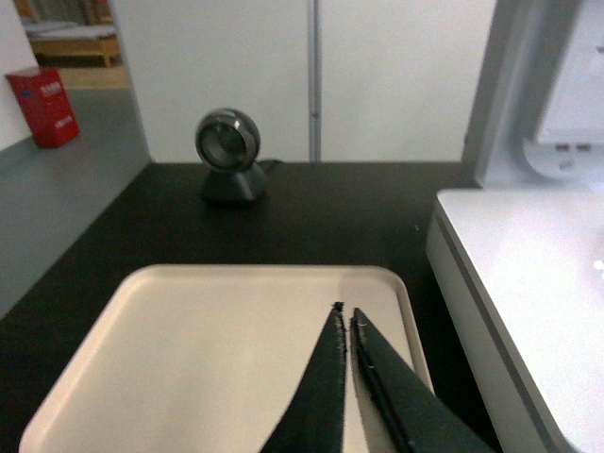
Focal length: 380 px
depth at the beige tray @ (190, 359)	33.6 centimetres.
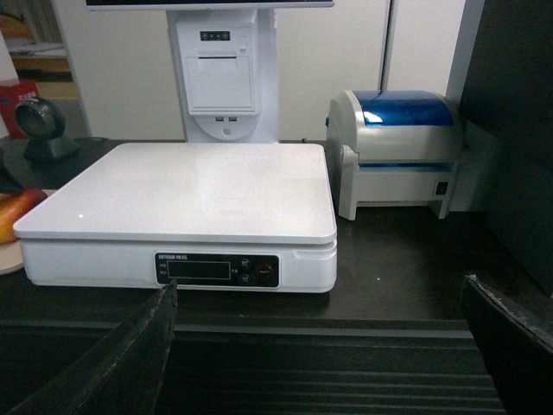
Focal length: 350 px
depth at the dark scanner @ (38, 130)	75.0 centimetres.
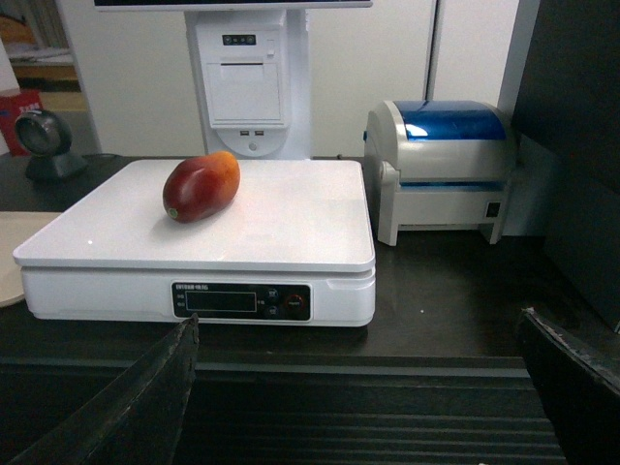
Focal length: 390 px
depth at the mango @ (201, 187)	40.1 centimetres.
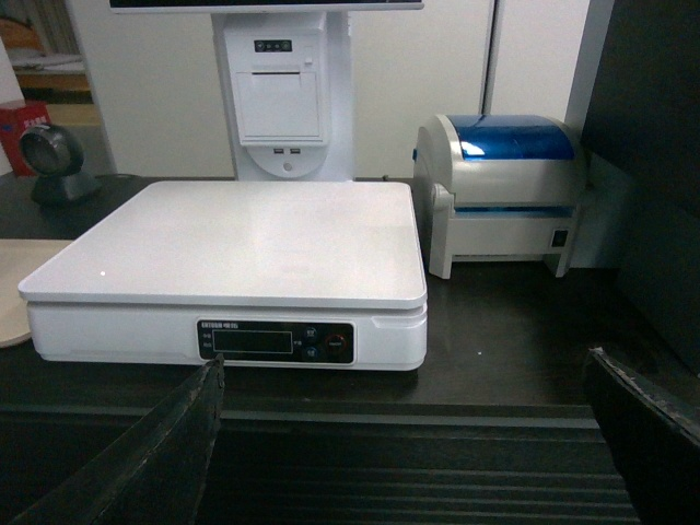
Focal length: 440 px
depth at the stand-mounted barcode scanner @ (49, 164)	74.8 centimetres.
